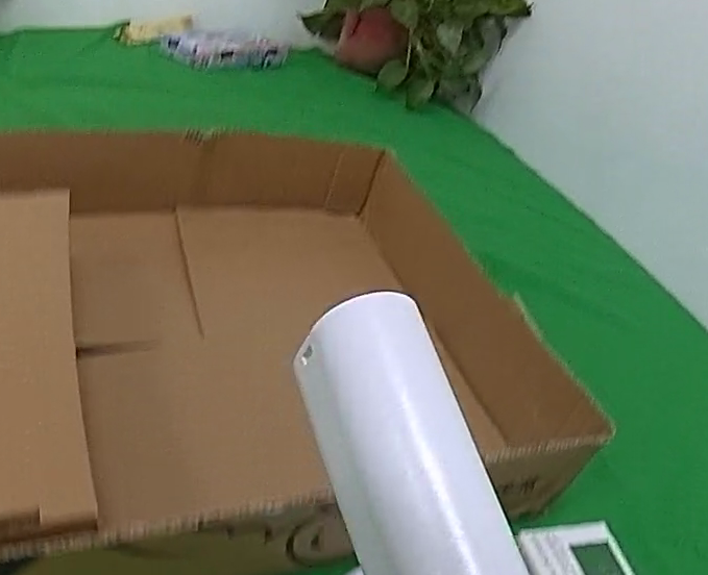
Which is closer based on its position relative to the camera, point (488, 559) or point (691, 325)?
point (488, 559)

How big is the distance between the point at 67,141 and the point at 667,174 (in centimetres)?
73.7

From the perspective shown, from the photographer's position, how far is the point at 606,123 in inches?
36.55

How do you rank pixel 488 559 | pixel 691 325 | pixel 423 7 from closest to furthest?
1. pixel 488 559
2. pixel 691 325
3. pixel 423 7

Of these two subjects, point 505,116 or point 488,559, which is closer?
point 488,559

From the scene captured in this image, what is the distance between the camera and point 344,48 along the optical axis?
4.203ft

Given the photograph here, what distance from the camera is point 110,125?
751 millimetres

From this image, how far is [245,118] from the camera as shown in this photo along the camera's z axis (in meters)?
0.868

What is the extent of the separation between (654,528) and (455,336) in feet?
0.678

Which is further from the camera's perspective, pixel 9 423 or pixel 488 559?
pixel 9 423

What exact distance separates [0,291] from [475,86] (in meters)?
1.034

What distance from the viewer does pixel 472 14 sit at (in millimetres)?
1115

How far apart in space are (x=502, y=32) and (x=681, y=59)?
0.438m

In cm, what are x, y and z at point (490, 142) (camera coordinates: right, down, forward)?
(22.8, -26.5, 111.1)

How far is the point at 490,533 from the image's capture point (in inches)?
4.30

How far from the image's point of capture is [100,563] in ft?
0.751

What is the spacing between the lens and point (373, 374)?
5.08 inches

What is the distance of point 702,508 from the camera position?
0.439m

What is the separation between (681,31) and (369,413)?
2.993ft

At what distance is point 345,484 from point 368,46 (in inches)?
48.04

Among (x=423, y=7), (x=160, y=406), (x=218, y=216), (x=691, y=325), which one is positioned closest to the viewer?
(x=160, y=406)

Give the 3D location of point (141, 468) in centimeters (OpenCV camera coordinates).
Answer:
(-12.3, 9.3, 34.0)

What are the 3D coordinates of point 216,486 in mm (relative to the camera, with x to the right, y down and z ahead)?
(-80, 107, 344)
